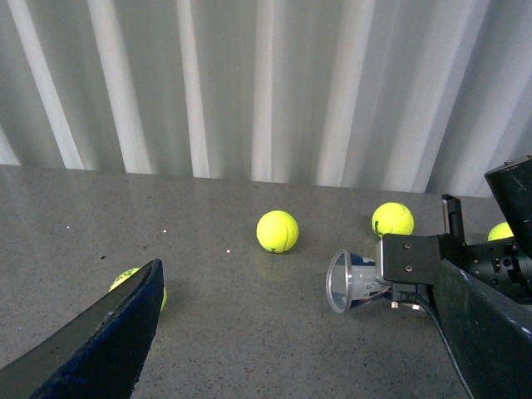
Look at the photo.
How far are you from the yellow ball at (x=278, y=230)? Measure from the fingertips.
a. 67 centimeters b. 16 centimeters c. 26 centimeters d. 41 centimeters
d.
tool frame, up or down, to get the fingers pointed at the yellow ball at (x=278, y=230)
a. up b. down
b.
